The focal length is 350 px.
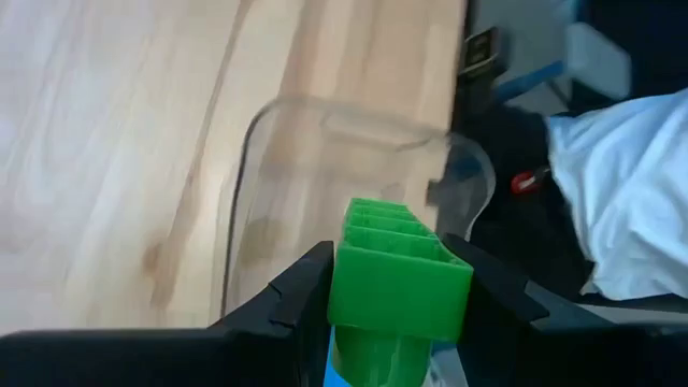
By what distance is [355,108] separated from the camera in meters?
0.32

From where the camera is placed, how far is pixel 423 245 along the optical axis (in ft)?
0.30

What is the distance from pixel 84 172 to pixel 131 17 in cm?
11.0

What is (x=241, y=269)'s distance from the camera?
256 millimetres

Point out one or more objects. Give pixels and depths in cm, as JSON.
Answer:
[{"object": "long green block", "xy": [398, 282], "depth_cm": 7.8}]

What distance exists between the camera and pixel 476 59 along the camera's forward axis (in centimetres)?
36.7

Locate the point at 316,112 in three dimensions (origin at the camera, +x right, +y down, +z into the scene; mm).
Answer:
(-26, -72, 297)

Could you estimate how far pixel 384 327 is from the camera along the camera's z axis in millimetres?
79

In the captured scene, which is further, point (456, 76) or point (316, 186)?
point (456, 76)

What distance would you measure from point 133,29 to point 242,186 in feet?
0.42

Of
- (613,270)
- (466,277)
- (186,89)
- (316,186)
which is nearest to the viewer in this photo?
(466,277)

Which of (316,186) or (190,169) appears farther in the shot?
(316,186)

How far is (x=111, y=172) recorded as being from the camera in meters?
0.22

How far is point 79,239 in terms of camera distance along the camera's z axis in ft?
0.69

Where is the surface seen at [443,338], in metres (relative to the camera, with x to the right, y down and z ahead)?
(0.022, 0.032, 0.078)

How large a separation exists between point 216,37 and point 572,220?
70.5 cm

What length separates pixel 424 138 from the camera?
35.6 centimetres
